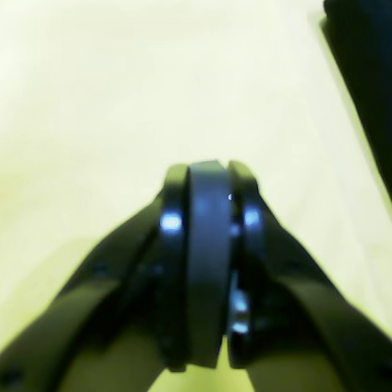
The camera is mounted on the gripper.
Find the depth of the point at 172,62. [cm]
19.0 centimetres
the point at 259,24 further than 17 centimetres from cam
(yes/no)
yes
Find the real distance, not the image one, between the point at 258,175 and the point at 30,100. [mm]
90 millimetres
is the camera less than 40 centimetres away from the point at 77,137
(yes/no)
yes
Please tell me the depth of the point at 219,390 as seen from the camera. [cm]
15.9 centimetres
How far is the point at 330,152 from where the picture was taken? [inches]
8.8 inches
